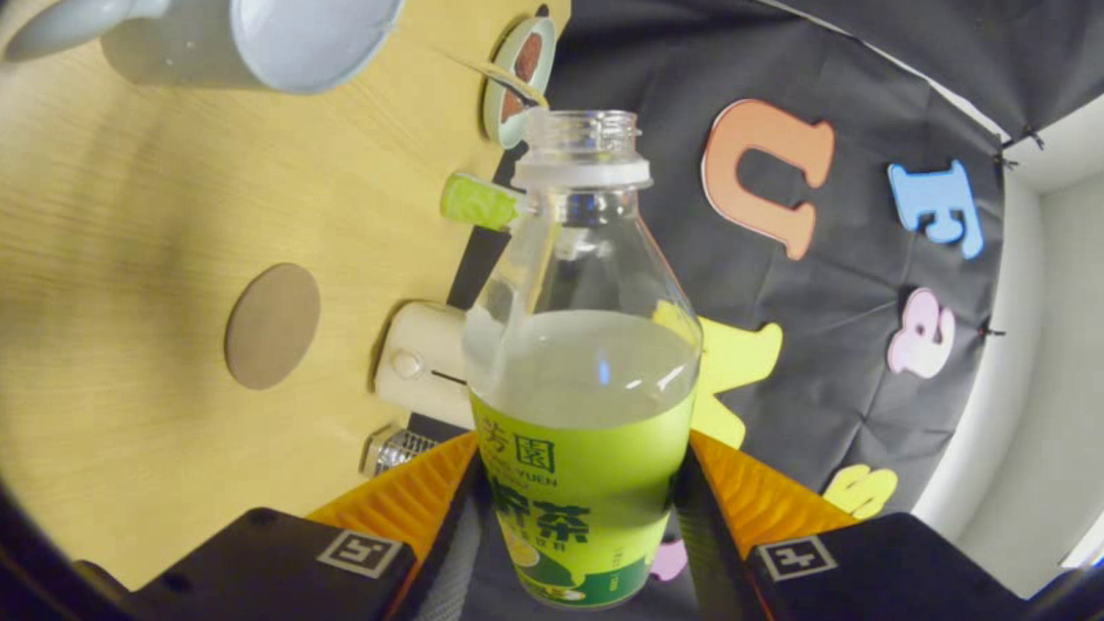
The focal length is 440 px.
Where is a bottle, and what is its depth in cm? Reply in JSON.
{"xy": [580, 334], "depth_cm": 9.6}
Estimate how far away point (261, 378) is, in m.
0.300
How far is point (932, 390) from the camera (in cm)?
81.8
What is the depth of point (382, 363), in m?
0.569
